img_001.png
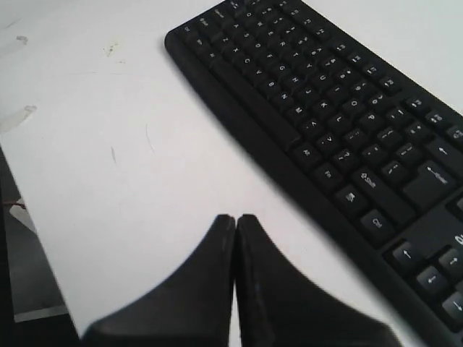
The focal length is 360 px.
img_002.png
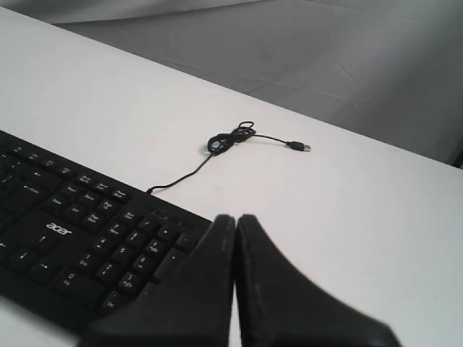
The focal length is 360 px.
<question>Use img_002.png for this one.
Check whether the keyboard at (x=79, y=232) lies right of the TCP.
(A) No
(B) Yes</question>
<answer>A</answer>
